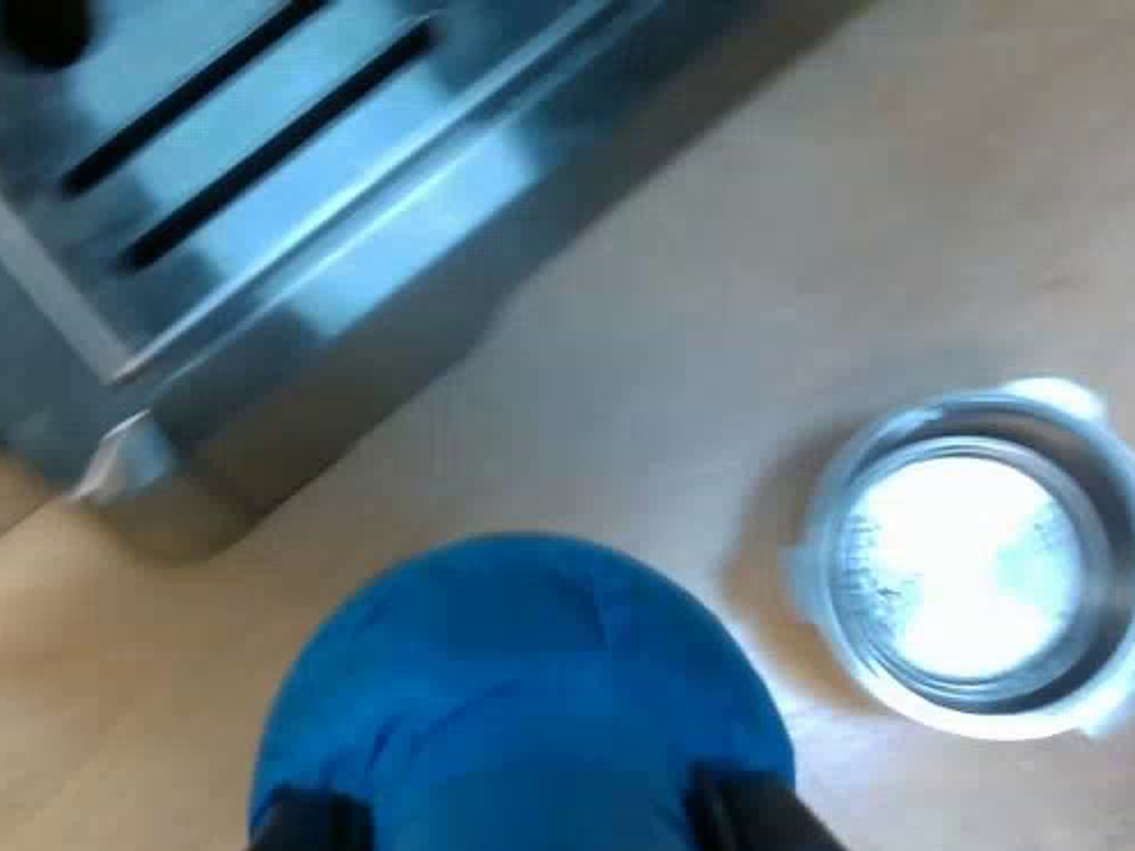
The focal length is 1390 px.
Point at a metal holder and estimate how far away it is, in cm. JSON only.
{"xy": [982, 560], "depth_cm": 25.5}
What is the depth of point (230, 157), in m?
0.23
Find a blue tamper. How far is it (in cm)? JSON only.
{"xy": [526, 691], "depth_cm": 11.2}
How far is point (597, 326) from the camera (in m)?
0.28
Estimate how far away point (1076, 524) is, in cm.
24.5
